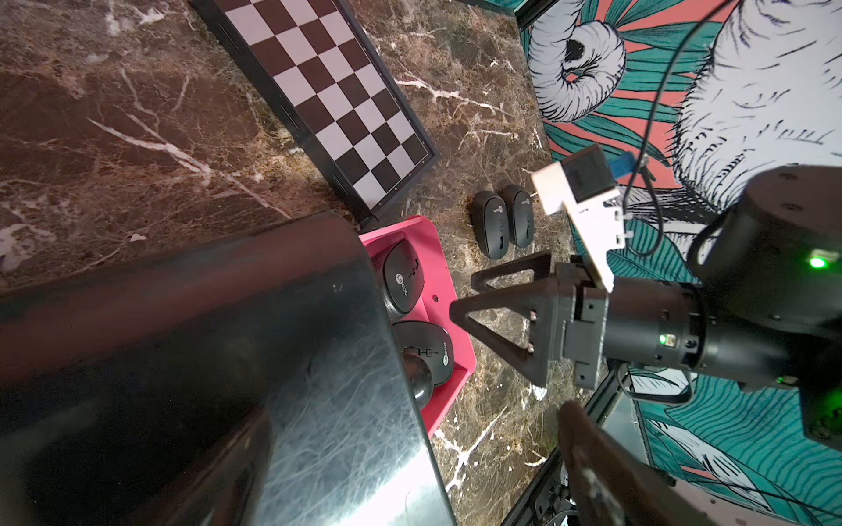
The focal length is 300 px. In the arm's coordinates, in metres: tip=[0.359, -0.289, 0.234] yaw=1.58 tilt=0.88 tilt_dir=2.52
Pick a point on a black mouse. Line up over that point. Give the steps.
Black mouse: pixel (489, 214)
Spot straight below the gripper: (369, 401)
Error right in the image ≈ 0.262 m
Error up in the image ≈ 0.169 m
Image right, in the arm's axes = (cos(yaw), sin(yaw)) = (cos(1.58), sin(1.58)) = (-0.009, 1.000)
Image up, in the arm's axes = (-sin(yaw), cos(yaw)) = (-1.000, -0.009)
Move = error right × image right + error up × image up = 0.262 × (-0.009, 1.000) + 0.169 × (-1.000, -0.009) = (-0.171, 0.260) m
Goal = tip + move = (0.359, -0.289) + (-0.171, 0.260) = (0.188, -0.029) m
Length of the move = √((-0.171)² + 0.260²) = 0.311 m
Already lined up (within 0.02 m)? 0.311 ≥ 0.02, so no
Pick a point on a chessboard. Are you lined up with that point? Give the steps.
Chessboard: pixel (299, 46)
Spot straight below the gripper: (369, 401)
Error right in the image ≈ -0.010 m
Error up in the image ≈ 0.267 m
Image right, in the arm's axes = (cos(yaw), sin(yaw)) = (cos(1.58), sin(1.58)) = (-0.009, 1.000)
Image up, in the arm's axes = (-sin(yaw), cos(yaw)) = (-1.000, -0.009)
Move = error right × image right + error up × image up = -0.010 × (-0.009, 1.000) + 0.267 × (-1.000, -0.009) = (-0.267, -0.012) m
Goal = tip + move = (0.359, -0.289) + (-0.267, -0.012) = (0.092, -0.301) m
Length of the move = √((-0.267)² + (-0.012)²) = 0.267 m
Lined up (within 0.02 m)? 0.267 ≥ 0.02, so no
